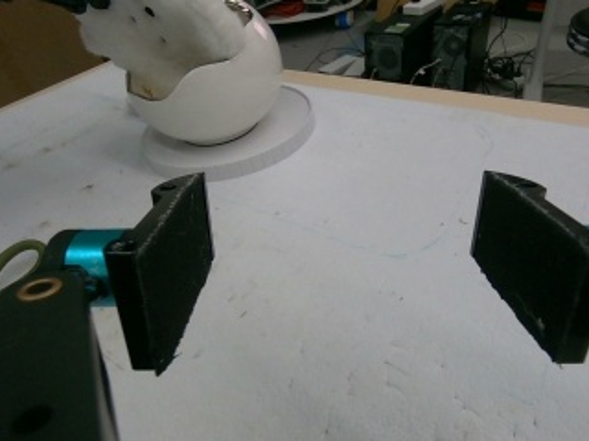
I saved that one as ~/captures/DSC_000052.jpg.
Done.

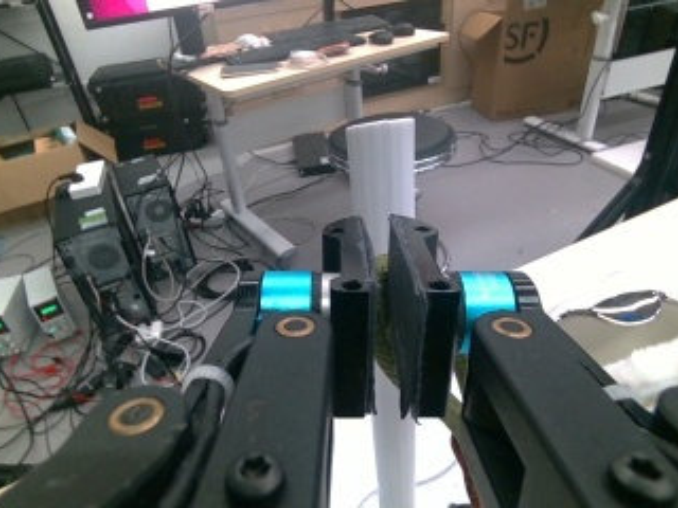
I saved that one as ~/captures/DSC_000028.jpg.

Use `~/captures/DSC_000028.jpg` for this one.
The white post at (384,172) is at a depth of 13.8 cm.
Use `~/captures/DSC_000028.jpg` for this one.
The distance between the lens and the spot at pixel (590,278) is 45.8 cm.
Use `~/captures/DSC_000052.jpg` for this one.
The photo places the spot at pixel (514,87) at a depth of 166.4 cm.
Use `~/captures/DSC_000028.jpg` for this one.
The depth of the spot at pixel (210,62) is 143.1 cm.
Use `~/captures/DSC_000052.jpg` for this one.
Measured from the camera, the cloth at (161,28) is 29.2 cm away.
